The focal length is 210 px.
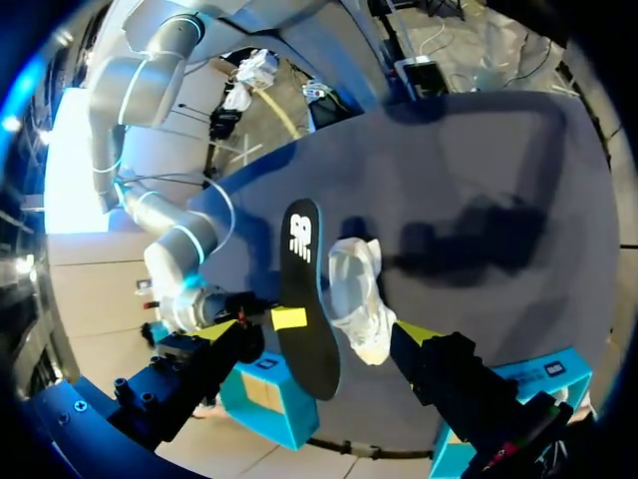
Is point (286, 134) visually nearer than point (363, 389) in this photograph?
No

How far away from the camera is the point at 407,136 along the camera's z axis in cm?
40.1

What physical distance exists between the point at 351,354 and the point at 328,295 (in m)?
0.167

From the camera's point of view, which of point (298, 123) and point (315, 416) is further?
point (298, 123)

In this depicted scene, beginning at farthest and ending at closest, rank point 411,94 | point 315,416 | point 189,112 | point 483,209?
point 189,112, point 411,94, point 315,416, point 483,209

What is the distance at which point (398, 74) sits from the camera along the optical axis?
78.8 cm

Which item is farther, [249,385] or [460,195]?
[249,385]

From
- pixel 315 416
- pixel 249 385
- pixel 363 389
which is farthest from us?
pixel 249 385

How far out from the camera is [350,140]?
0.476 meters

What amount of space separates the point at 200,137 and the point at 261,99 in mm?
820

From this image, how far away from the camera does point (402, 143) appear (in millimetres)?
409

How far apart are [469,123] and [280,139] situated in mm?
1563

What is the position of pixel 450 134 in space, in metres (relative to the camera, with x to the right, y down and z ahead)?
(0.291, -0.242, 0.348)

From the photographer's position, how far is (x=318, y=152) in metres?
0.524

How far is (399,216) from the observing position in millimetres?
423

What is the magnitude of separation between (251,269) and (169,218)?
1.073 feet

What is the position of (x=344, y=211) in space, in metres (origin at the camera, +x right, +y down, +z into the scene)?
(0.064, -0.078, 0.490)

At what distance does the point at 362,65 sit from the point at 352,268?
69.6 centimetres

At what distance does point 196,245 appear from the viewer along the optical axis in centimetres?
37.4

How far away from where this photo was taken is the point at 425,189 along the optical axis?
39.0 centimetres

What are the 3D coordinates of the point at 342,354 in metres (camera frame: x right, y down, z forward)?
(0.066, 0.286, 0.493)

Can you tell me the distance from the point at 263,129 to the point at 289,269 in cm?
189.4

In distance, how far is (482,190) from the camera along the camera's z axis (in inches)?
12.68
